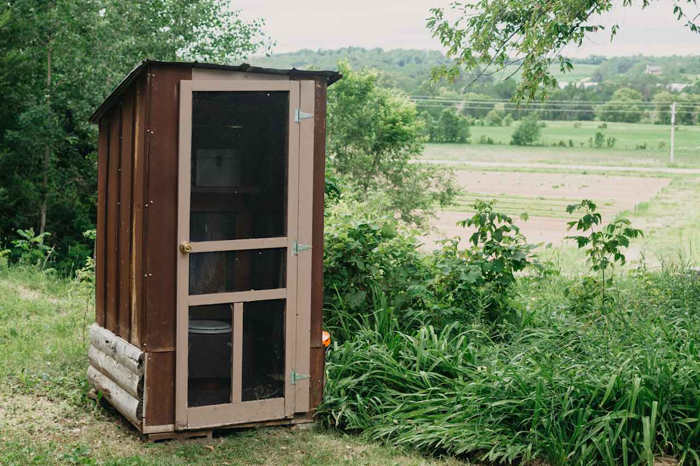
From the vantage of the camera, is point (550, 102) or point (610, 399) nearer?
point (610, 399)

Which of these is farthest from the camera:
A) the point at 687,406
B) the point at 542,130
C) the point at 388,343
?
the point at 542,130

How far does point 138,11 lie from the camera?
16.8 meters

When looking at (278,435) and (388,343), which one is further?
(388,343)

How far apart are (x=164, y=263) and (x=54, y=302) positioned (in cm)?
465

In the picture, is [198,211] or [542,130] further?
[542,130]

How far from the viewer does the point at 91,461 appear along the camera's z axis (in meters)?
4.04

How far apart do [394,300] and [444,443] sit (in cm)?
190

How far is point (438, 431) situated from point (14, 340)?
13.6 ft

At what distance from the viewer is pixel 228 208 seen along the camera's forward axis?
4598 mm

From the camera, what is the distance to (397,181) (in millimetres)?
26594

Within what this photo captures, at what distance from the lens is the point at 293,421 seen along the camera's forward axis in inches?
184

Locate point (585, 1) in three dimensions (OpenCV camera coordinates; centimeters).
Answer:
(213, -209, 674)

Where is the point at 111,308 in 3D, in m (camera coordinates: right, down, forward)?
(-1.60, 0.51, 5.01)

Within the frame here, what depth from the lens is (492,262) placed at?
609cm

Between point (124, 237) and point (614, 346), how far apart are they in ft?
10.5

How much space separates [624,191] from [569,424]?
47376 mm

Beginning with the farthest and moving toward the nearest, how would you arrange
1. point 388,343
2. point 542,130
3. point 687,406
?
point 542,130, point 388,343, point 687,406

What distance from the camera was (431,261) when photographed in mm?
6406

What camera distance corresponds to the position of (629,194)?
47438mm

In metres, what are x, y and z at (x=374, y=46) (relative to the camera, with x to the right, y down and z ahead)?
(2.29, -17.58, 70.12)

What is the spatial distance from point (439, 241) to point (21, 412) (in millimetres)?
3416

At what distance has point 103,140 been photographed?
5246mm
